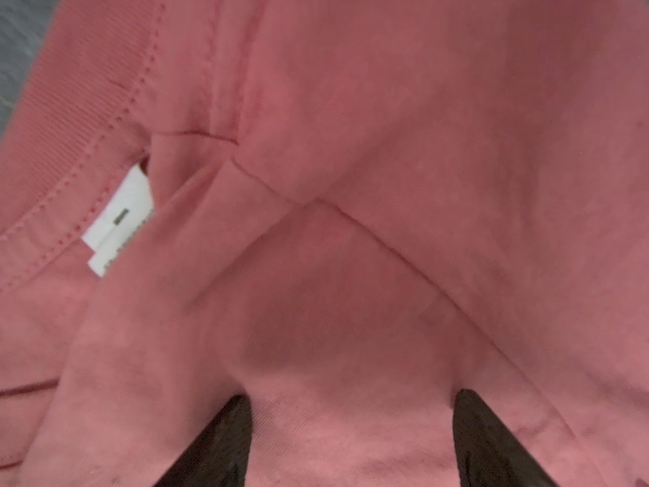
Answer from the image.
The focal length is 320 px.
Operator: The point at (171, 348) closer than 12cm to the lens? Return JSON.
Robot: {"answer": true}
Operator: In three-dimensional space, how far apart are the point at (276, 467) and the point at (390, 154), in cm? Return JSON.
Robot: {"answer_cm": 9.4}
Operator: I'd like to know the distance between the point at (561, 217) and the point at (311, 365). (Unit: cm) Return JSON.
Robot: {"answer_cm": 8.4}
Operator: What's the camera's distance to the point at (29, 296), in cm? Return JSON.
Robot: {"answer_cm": 9.0}
